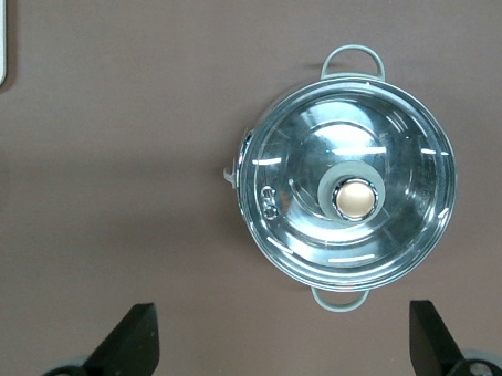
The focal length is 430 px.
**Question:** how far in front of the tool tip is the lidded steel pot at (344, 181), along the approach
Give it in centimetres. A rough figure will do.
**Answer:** Close to 26 cm.

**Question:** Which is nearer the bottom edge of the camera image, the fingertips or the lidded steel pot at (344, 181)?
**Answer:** The fingertips are closer to the bottom edge than the lidded steel pot at (344, 181).

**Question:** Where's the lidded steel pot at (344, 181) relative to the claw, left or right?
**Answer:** Pretty sure it's right.

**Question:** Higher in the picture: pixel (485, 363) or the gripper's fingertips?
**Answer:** The gripper's fingertips are higher in the picture.

